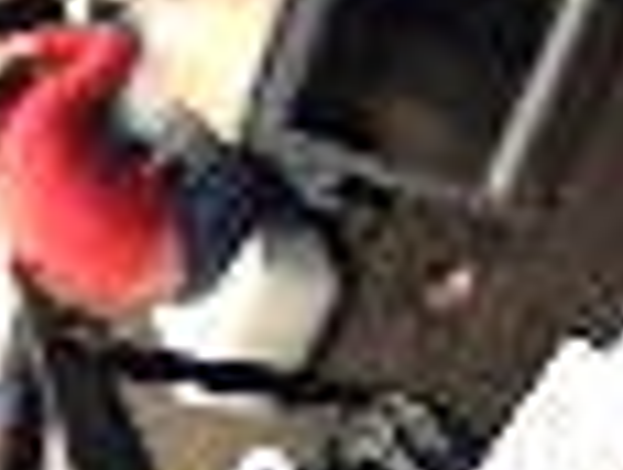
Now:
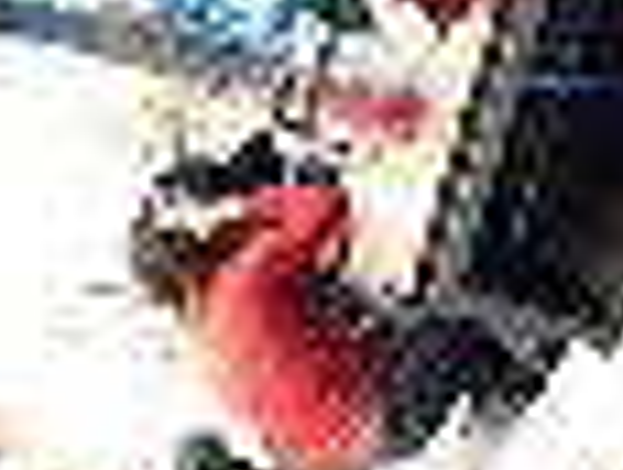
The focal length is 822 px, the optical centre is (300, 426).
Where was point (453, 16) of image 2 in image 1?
out of view
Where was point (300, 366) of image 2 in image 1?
[96, 206]
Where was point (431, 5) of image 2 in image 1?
out of view
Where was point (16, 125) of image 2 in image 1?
out of view
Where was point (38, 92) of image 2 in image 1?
out of view
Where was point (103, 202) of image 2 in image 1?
out of view
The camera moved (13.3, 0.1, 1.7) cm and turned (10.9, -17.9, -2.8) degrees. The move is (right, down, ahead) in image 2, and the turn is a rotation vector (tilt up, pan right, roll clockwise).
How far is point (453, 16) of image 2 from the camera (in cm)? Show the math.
Same point in image 1: out of view, so can't triangulate
Estimated depth ≈ 119.1 cm
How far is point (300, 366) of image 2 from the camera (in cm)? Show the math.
Same point in image 1: (96, 206)
Lens distortion: too large to triangulate
Estimated depth ≈ 175.4 cm
